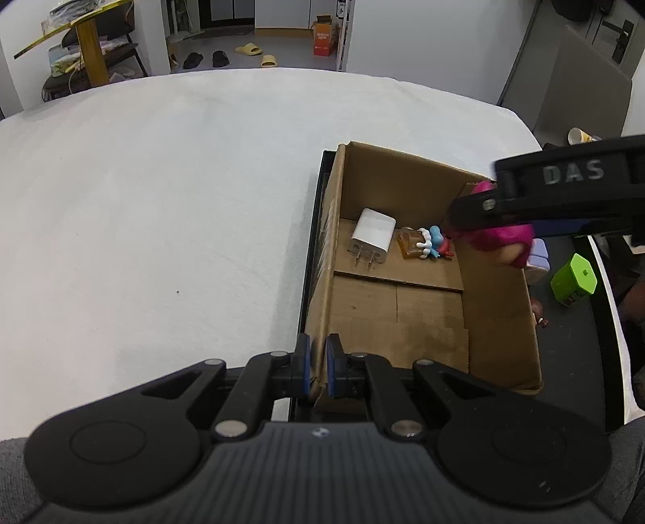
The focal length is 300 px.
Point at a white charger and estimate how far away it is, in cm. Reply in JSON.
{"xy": [375, 228], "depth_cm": 28.0}
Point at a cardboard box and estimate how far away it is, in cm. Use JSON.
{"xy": [462, 312], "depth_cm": 26.9}
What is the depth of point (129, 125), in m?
0.431
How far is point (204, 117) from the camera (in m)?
0.439
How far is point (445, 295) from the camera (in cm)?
27.7
